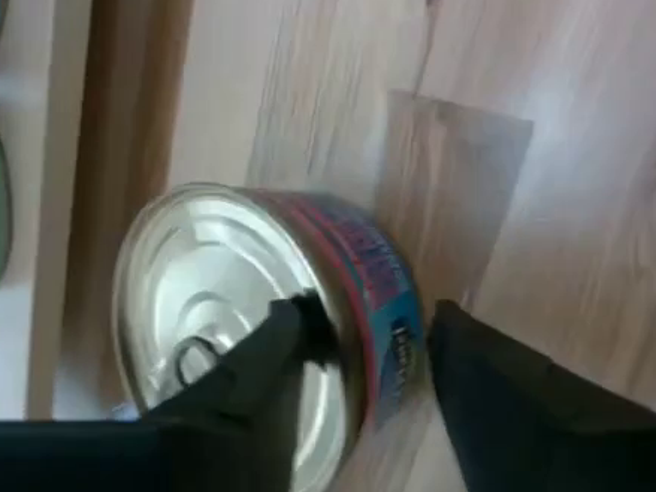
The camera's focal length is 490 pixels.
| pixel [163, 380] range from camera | 5.1 inches |
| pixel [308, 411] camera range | 4.2 inches |
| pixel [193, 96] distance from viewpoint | 6.9 inches |
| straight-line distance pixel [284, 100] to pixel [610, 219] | 3.8 inches |
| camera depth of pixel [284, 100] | 6.0 inches |
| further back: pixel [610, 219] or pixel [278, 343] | pixel [610, 219] |
